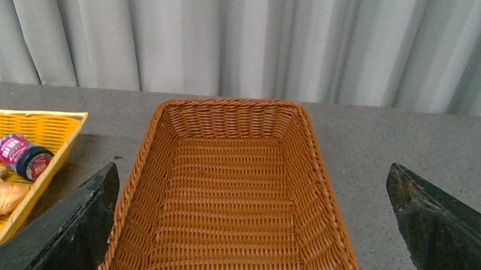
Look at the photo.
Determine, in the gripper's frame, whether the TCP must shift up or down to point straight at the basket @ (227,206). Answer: down
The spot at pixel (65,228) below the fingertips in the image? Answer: yes
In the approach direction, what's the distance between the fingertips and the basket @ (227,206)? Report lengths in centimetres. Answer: 22.1
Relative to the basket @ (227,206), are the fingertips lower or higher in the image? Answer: higher
